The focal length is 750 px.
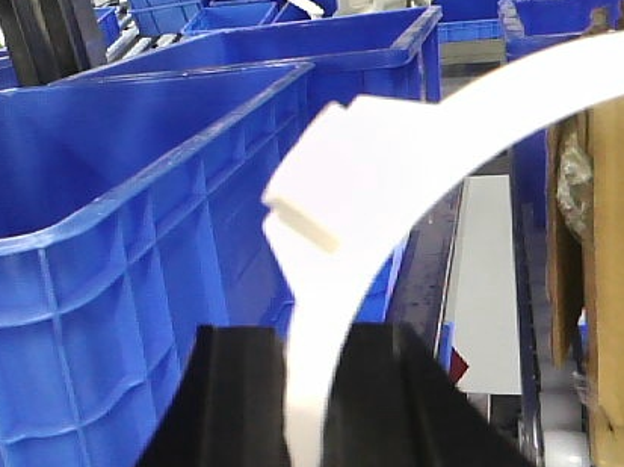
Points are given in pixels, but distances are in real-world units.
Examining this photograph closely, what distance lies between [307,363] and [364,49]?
1.01 m

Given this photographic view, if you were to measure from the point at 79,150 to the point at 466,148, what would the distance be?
0.65m

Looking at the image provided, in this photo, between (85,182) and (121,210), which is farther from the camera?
(85,182)

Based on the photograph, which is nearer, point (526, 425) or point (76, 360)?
point (76, 360)

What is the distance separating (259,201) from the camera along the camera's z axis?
485 millimetres

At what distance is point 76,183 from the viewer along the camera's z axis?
0.71 m

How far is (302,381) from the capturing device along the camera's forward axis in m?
0.10

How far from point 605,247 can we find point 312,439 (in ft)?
0.85

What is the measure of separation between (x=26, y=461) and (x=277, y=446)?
243mm

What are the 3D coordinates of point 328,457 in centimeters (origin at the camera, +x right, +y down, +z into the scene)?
(0.2, 2.6, 8.8)

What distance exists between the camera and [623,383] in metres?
0.34

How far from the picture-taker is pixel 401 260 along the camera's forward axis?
1.918 feet

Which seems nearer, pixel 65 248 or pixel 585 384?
pixel 65 248

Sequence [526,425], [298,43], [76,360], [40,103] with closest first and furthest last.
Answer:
1. [76,360]
2. [526,425]
3. [40,103]
4. [298,43]

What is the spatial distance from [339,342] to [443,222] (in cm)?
55.3

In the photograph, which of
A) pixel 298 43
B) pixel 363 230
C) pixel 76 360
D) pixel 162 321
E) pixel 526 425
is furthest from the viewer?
pixel 298 43

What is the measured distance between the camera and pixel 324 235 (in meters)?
0.10

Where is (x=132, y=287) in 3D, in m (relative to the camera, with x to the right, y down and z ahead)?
(-0.075, 0.023, 0.312)

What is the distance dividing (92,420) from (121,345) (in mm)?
31

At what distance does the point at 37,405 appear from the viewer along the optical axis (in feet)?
0.94

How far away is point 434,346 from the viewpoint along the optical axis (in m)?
0.46

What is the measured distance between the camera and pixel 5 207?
698 mm

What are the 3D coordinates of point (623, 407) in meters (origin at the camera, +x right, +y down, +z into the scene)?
(0.139, 0.077, 0.340)
